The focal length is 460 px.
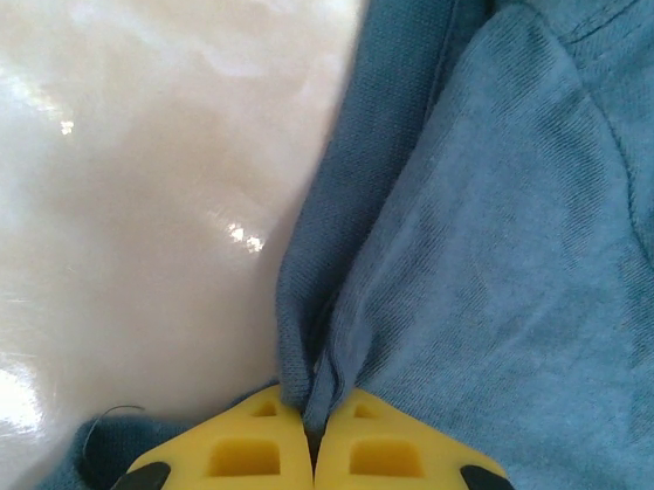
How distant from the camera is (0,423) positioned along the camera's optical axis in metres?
0.08

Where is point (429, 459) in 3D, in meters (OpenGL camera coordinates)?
(0.015, -0.031, -0.066)

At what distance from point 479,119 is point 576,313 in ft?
0.17

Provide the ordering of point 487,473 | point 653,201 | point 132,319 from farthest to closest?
point 653,201
point 132,319
point 487,473

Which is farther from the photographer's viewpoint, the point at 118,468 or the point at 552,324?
the point at 552,324

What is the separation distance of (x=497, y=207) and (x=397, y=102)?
0.03 metres

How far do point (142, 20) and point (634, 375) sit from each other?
0.438ft

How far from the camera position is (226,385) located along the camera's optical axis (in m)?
0.09

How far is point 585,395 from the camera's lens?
113 millimetres

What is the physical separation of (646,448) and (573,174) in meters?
0.08

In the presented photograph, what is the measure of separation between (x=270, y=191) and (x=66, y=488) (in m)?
0.07

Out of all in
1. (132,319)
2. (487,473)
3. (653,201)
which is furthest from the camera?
(653,201)

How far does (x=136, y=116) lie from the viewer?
0.258ft

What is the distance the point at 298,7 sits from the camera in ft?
0.28

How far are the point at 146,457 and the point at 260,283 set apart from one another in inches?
1.46

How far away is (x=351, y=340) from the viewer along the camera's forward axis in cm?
8.8

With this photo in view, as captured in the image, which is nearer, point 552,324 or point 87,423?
point 87,423

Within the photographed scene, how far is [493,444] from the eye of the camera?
10.9 centimetres

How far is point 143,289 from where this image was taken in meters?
0.08

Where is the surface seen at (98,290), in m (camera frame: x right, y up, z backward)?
(-0.041, -0.008, -0.082)

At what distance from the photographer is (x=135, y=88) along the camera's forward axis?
78 millimetres

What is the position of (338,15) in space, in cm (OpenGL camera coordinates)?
(0.2, 4.3, -8.7)
